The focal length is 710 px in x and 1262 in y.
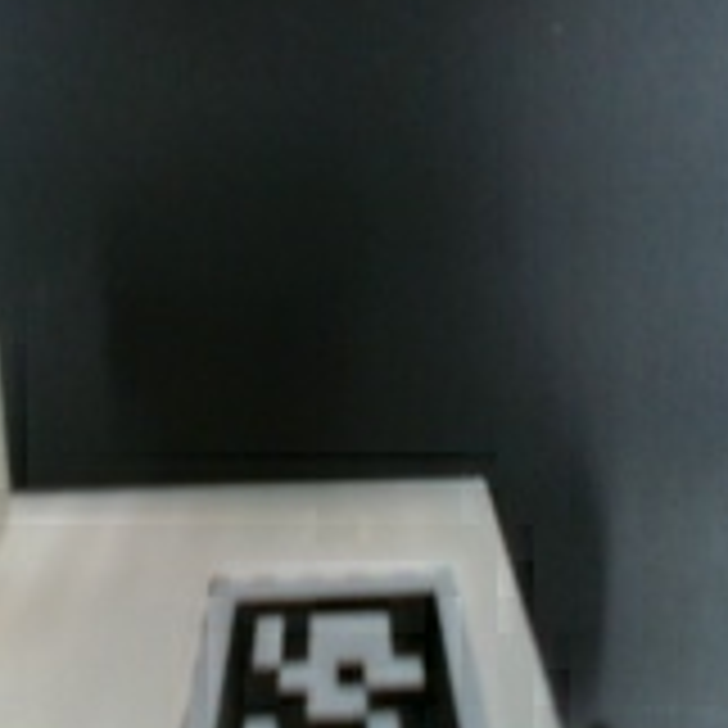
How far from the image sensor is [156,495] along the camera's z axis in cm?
8.4

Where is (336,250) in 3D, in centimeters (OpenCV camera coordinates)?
(-0.3, -0.7, 8.1)

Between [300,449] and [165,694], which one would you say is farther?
[300,449]

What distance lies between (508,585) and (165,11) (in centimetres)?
4.9

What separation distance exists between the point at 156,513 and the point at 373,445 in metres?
0.025

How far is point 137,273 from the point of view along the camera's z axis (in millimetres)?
81

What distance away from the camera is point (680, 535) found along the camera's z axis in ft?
0.289

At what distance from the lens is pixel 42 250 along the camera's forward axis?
80 millimetres

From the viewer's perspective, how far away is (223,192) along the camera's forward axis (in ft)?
0.262

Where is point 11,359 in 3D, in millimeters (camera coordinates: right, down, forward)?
(-40, 0, 82)

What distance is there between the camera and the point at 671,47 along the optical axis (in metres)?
0.079

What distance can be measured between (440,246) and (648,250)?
2.4cm

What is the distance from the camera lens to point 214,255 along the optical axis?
0.081 metres

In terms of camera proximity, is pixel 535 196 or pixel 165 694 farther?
pixel 535 196

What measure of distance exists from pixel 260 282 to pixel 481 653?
35 millimetres

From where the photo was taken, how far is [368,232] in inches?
3.20

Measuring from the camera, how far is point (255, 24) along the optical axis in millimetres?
77

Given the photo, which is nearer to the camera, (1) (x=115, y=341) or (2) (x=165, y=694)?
(2) (x=165, y=694)

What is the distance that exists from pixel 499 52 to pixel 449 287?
1.5cm

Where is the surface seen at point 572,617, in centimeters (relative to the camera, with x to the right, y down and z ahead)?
(2.6, 1.8, 8.9)
